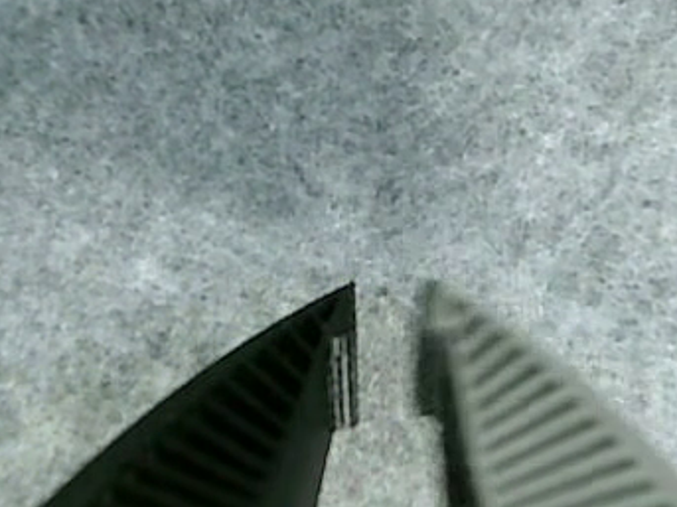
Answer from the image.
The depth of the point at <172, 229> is 13.5 centimetres.
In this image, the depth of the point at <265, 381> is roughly 11.0 centimetres.
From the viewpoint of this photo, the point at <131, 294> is 13.8 centimetres away.
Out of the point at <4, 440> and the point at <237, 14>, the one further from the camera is the point at <4, 440>.
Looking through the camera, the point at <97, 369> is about 14.2 centimetres away.
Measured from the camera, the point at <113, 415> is 14.5 centimetres away.
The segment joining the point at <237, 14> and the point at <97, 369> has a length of 5.9 centimetres.
